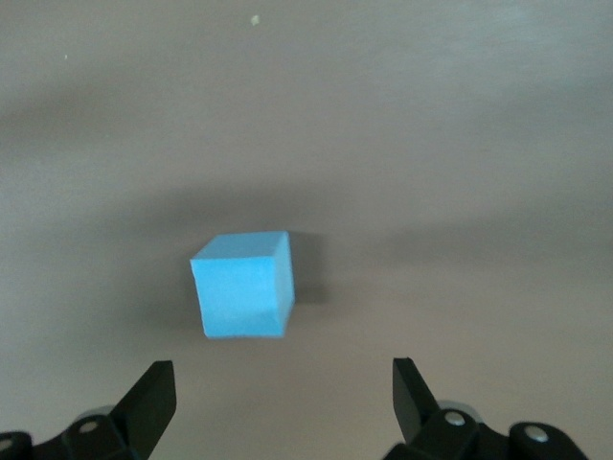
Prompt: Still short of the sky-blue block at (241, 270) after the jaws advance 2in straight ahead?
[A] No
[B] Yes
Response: B

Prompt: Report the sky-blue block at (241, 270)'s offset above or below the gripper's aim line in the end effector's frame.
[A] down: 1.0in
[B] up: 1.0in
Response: B

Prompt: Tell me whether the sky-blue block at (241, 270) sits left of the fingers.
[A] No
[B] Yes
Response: B

